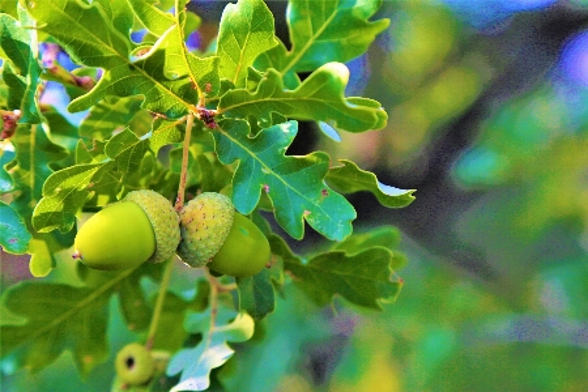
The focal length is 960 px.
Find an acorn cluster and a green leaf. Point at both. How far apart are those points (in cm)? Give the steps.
Acorn cluster: pixel (173, 234), depth ≈ 24.6 cm
Green leaf: pixel (306, 101), depth ≈ 24.2 cm
Difference in the image plane ≈ 4.8 cm
Depth difference = 24.6 − 24.2 = 0.4 cm
Distance = √(difference in the image plane² + depth difference²) = √(4.8² + 0.4²) = 4.8 cm
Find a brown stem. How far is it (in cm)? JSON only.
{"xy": [184, 163], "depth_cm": 25.1}
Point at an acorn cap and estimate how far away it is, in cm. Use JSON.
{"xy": [204, 228], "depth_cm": 24.6}
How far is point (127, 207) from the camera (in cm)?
24.4
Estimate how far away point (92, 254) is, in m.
0.237
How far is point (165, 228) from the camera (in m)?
0.245
